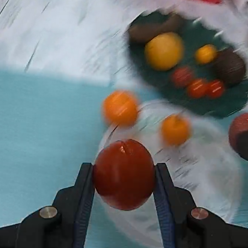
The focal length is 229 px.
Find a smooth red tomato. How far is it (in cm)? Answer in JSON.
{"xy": [123, 179], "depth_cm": 10.3}
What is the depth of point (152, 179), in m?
0.109
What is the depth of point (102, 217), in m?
0.226
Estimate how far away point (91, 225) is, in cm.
21.9
